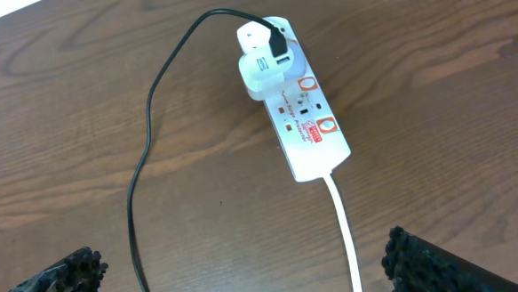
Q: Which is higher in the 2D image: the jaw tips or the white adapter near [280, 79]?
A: The white adapter near [280, 79].
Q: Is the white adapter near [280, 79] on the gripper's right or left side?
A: Right.
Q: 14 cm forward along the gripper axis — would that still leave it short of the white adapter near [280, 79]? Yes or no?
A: Yes.
